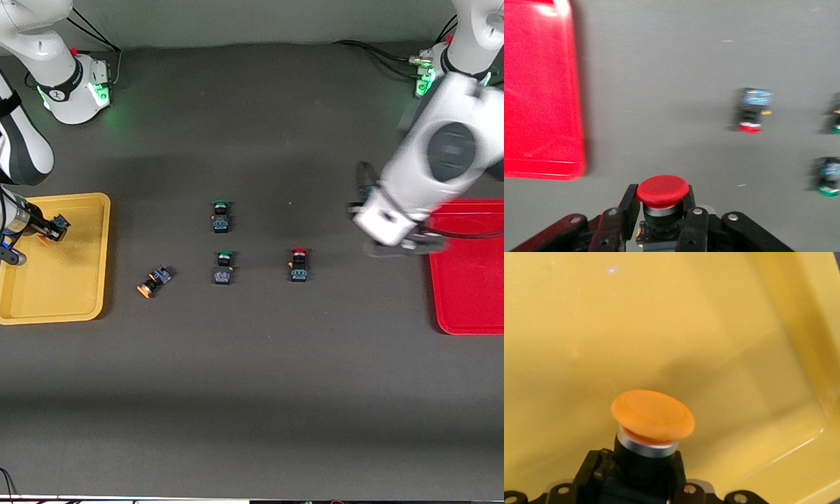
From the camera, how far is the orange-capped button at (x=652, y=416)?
around 132 millimeters
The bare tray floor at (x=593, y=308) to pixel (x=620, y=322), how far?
around 17 millimeters
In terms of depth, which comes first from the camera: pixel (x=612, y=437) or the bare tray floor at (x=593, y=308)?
the bare tray floor at (x=593, y=308)
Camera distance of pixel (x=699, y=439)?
around 195 millimeters
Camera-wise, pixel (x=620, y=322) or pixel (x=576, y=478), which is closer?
pixel (x=576, y=478)
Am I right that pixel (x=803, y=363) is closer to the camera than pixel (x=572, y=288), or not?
no
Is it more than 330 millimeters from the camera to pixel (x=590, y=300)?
no
